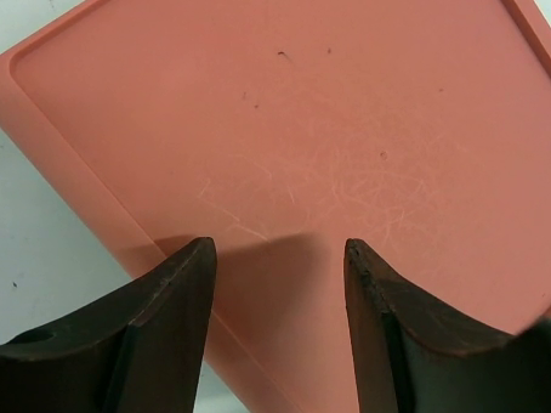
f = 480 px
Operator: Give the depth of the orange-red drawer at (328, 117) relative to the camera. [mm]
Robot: ~165 millimetres.
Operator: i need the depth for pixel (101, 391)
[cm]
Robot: ~6.7 centimetres.
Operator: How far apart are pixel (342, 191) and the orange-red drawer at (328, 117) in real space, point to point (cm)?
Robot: ~2.6 centimetres.
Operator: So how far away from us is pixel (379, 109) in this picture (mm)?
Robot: ~170 millimetres.
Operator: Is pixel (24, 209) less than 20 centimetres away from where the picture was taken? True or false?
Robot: False.
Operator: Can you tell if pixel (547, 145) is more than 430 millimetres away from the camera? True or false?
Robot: False.
